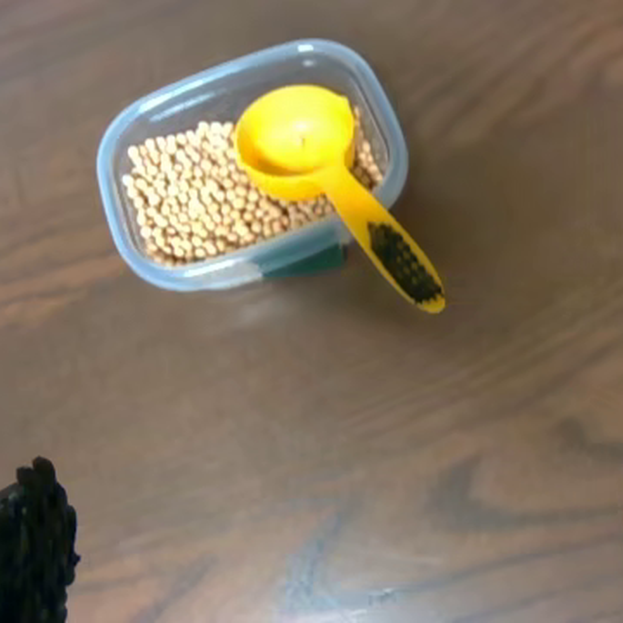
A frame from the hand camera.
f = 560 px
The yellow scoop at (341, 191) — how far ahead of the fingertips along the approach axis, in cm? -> about 20.6 centimetres
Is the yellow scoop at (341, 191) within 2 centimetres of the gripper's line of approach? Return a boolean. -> true
